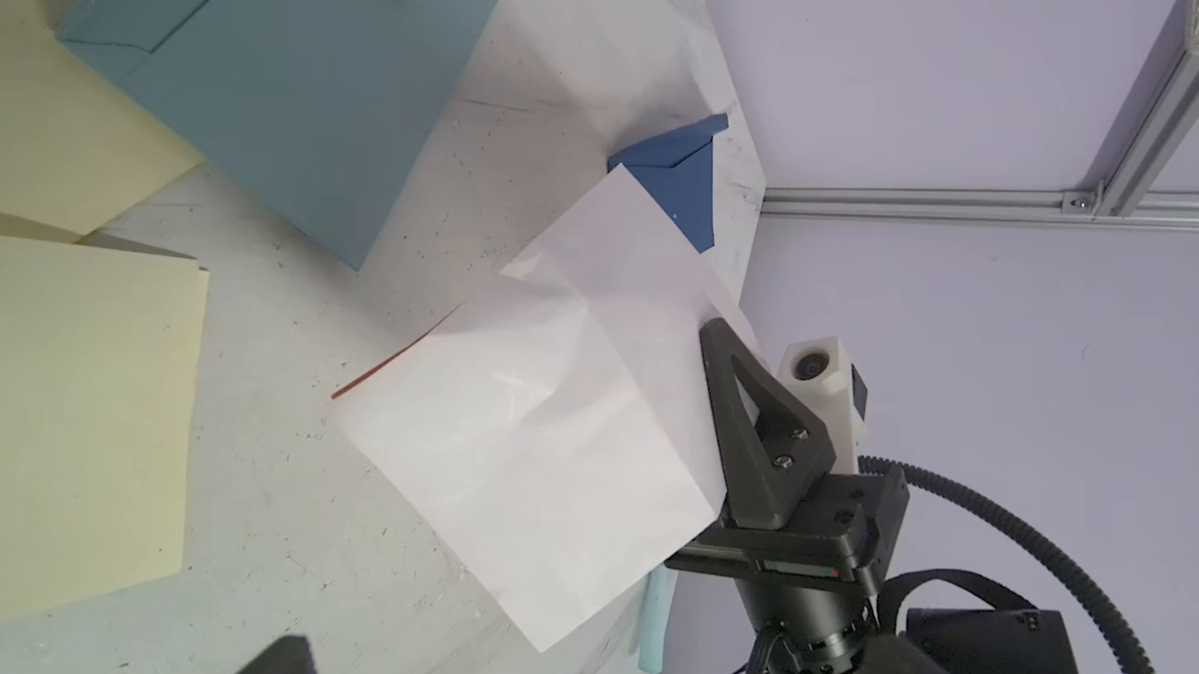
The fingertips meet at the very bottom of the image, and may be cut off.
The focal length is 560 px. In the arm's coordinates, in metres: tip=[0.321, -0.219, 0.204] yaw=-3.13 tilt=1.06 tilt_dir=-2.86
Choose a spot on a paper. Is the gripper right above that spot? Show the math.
Paper: at (534, 421)
Spot straight below the gripper: (118, 450)
Offset right in the image ≈ 0.077 m
Offset up in the image ≈ 0.006 m
Image right, in the arm's axes = (cos(yaw), sin(yaw)) = (cos(-3.13), sin(-3.13)) = (-1.000, -0.012)
Image up, in the arm's axes = (-sin(yaw), cos(yaw)) = (0.012, -1.000)
Move = offset right · image right + offset up · image up = 0.077 · (-1.000, -0.012) + 0.006 · (0.012, -1.000) = (-0.077, -0.007) m
New position = tip + move = (0.321, -0.219) + (-0.077, -0.007) = (0.244, -0.226) m
Length of the move = √((-0.077)² + (-0.007)²) = 0.077 m
Lined up (within 0.02 m)? 0.077 ≥ 0.02, so no
